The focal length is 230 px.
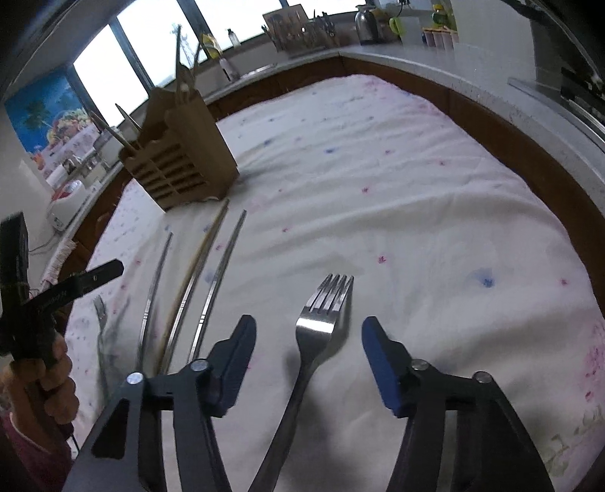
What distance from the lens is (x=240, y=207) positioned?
0.797 feet

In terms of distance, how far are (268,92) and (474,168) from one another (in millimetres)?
1138

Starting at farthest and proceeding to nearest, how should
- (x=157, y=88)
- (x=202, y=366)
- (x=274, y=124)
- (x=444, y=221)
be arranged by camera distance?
(x=274, y=124)
(x=157, y=88)
(x=444, y=221)
(x=202, y=366)

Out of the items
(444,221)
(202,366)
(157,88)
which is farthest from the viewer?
(157,88)

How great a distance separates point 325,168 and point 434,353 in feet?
0.66

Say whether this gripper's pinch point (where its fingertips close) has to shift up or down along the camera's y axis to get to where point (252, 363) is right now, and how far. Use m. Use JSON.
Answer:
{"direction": "down", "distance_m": 0.032}

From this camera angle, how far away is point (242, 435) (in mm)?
108

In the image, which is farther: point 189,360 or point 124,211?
point 124,211

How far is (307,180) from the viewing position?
0.755ft

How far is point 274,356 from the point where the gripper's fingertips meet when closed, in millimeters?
33

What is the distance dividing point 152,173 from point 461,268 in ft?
1.17

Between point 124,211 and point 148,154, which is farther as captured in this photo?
point 124,211

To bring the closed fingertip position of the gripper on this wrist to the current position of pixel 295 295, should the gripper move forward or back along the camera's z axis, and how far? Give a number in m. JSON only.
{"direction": "forward", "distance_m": 0.029}

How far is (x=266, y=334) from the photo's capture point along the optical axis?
0.482ft

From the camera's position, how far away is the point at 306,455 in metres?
0.09

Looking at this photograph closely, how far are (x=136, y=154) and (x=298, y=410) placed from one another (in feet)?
1.09

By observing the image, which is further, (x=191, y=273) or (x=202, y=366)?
(x=191, y=273)

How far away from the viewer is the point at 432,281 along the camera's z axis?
0.13 meters

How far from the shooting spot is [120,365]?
169 millimetres

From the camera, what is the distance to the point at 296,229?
194mm

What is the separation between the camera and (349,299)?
0.470ft

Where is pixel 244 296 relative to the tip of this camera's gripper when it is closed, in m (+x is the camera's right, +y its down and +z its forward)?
(-0.048, -0.007, 0.042)

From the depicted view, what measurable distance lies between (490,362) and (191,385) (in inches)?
5.47

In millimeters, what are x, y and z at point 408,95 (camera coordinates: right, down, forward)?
(180, -288, 305)

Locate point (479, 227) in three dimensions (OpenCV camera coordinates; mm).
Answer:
(127, -23, 134)

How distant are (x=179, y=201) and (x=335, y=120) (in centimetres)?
26.0

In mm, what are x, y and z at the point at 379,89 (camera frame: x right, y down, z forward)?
(142, -324, 343)
